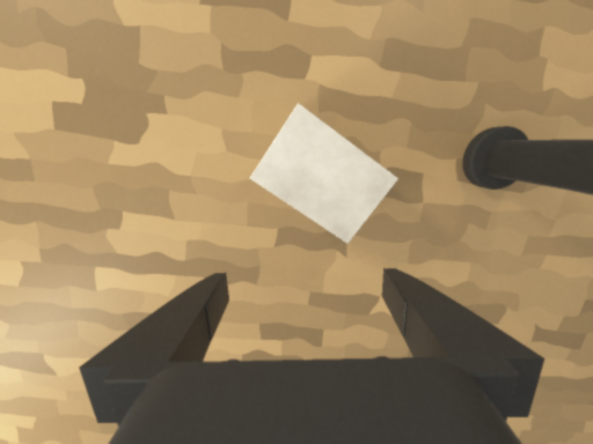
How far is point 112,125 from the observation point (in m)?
0.378

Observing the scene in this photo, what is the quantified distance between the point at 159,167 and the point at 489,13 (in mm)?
497

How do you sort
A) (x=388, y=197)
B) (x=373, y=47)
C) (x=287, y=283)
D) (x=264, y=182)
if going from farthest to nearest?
(x=287, y=283) → (x=388, y=197) → (x=373, y=47) → (x=264, y=182)

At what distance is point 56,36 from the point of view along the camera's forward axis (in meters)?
0.347

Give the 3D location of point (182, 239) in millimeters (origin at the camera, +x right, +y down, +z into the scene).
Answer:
(-180, 28, 428)

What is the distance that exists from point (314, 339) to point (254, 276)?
0.162 metres

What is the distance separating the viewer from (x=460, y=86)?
381 millimetres

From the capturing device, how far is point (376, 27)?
35.7 centimetres

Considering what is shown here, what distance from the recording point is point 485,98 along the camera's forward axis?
0.387 m

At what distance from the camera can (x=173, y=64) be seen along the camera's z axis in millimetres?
361

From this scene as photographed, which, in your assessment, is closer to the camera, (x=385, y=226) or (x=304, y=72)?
(x=304, y=72)

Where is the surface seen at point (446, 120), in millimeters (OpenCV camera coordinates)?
(217, -147, 393)

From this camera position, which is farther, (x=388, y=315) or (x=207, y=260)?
(x=388, y=315)

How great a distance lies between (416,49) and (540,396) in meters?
0.693

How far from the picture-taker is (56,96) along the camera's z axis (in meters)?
0.366

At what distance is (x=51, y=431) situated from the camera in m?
0.524

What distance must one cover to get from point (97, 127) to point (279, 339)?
1.428 ft
